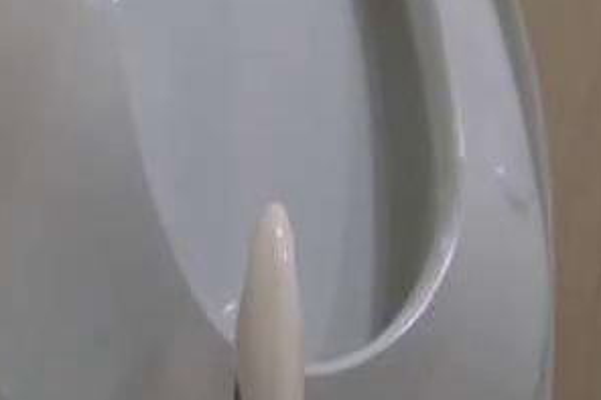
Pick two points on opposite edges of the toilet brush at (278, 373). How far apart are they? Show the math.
Real span ≈ 1.9 cm
Edges: (236, 373), (303, 373)
Apparent span = 303 - 236 = 67 px
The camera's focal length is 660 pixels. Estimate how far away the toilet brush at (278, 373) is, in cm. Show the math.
Distance = focal length · real span / apparent span = 660 · 1.9 / 67 = 18.7 cm
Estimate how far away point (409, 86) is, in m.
0.395
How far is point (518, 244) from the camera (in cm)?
37.4
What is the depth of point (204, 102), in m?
0.357
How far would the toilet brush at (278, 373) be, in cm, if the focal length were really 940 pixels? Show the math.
Distance = focal length · real span / apparent span = 940 · 1.9 / 67 = 26.7 cm
